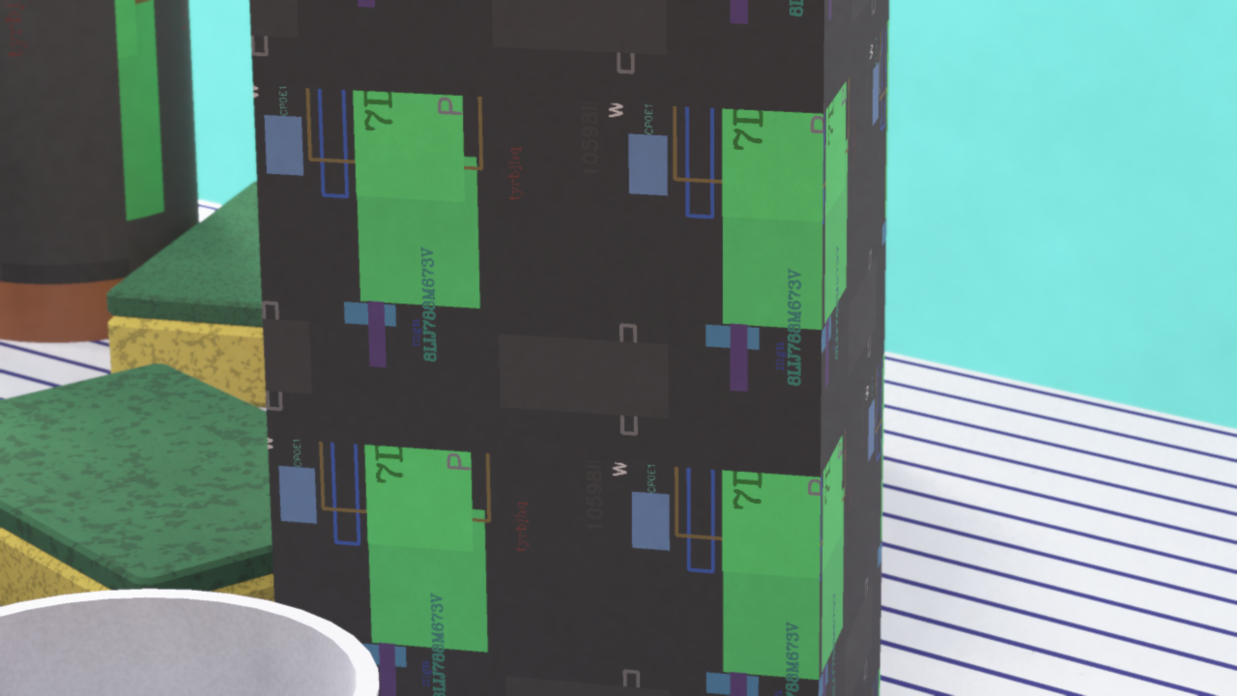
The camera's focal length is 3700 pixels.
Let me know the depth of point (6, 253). Roughly 89.5 centimeters
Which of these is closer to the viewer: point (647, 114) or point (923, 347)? Point (647, 114)
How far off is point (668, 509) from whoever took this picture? Roughly 61.7 centimeters
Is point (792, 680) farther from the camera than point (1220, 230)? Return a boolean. False
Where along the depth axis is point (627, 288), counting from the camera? Roughly 60.7 centimeters
